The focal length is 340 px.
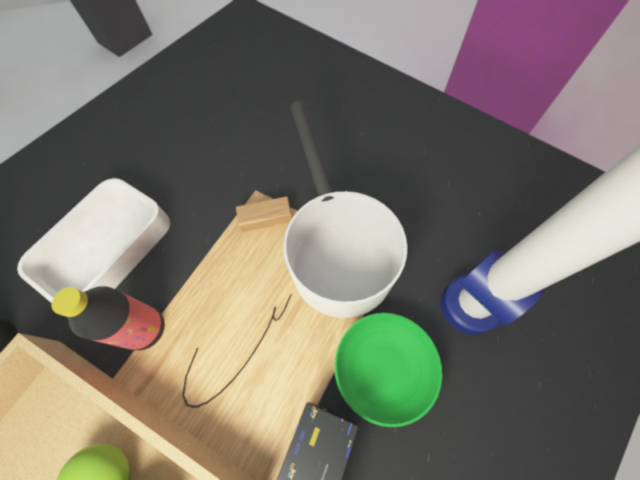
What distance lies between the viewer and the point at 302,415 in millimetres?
401

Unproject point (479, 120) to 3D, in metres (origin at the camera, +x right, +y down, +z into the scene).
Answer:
(0.320, -0.240, 0.679)

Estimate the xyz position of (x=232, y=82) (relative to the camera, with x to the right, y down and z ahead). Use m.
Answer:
(-0.193, -0.347, 0.747)

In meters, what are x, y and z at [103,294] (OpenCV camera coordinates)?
(-0.260, 0.066, 0.407)

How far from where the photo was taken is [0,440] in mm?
462

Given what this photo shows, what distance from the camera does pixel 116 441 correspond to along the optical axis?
457 millimetres

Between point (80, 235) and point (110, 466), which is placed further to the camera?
point (80, 235)

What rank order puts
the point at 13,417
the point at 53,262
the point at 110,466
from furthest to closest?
the point at 53,262 → the point at 13,417 → the point at 110,466

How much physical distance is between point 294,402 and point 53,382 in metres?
0.354

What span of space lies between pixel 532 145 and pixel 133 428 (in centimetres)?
78.7

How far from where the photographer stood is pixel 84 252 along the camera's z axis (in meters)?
0.580

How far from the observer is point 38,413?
475 mm

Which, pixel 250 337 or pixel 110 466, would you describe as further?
pixel 250 337

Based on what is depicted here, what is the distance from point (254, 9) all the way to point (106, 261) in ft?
2.325

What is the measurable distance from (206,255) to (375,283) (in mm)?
287

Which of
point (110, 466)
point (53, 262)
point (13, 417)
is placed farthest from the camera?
point (53, 262)

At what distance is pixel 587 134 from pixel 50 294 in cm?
232.5

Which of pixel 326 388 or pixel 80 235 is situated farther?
pixel 80 235

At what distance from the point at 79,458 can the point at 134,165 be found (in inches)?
19.20

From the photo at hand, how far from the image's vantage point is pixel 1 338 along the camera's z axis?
1.626ft

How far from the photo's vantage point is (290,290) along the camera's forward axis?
1.774ft

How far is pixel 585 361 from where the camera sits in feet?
1.591

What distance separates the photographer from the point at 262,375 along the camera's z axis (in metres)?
0.489
